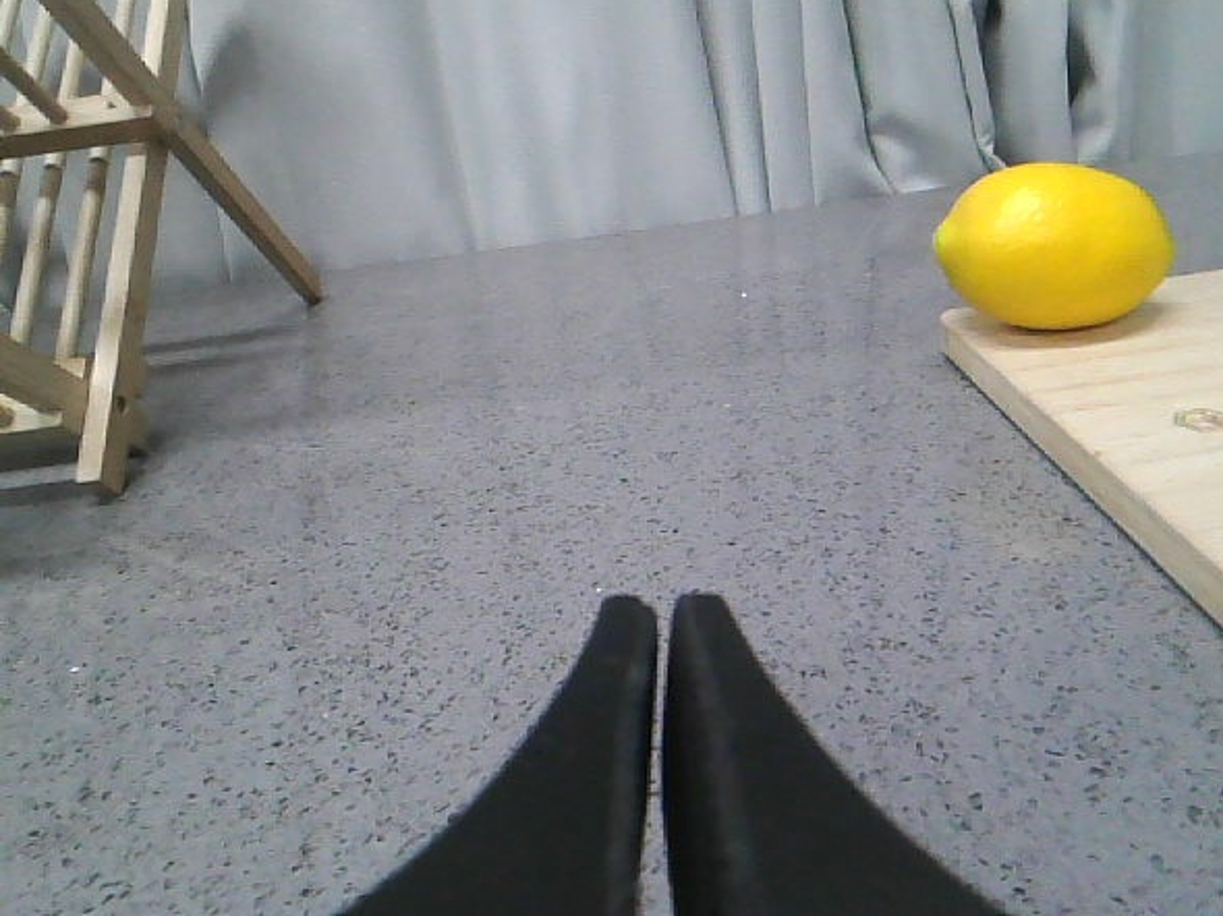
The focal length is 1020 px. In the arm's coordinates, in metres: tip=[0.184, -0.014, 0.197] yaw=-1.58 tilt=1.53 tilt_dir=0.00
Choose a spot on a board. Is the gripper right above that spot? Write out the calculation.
Board: at (1182, 440)
Spot straight below the gripper: below the picture
Gap right in the picture ≈ 0.149 m
Gap up in the picture ≈ 0.183 m
Picture right, in the arm's axes = (cos(yaw), sin(yaw)) = (cos(-1.58), sin(-1.58)) = (-0.009, -1.000)
Picture up, in the arm's axes = (-sin(yaw), cos(yaw)) = (1.000, -0.009)
Move = gap right × picture right + gap up × picture up = 0.149 × (-0.009, -1.000) + 0.183 × (1.000, -0.009) = (0.182, -0.151) m
Goal = tip + move = (0.184, -0.014) + (0.182, -0.151) = (0.366, -0.165) m
Length of the move = √(0.182² + (-0.151)²) = 0.236 m
Lined up (within 0.02 m)? 0.236 ≥ 0.02, so no
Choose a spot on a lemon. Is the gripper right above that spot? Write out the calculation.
Lemon: at (1054, 243)
Spot straight below the gripper: below the picture
Gap right in the picture ≈ 0.140 m
Gap up in the picture ≈ 0.262 m
Picture right, in the arm's axes = (cos(yaw), sin(yaw)) = (cos(-1.58), sin(-1.58)) = (-0.009, -1.000)
Picture up, in the arm's axes = (-sin(yaw), cos(yaw)) = (1.000, -0.009)
Move = gap right × picture right + gap up × picture up = 0.140 × (-0.009, -1.000) + 0.262 × (1.000, -0.009) = (0.261, -0.142) m
Goal = tip + move = (0.184, -0.014) + (0.261, -0.142) = (0.445, -0.156) m
Length of the move = √(0.261² + (-0.142)²) = 0.297 m
Lined up (within 0.02 m)? 0.297 ≥ 0.02, so no
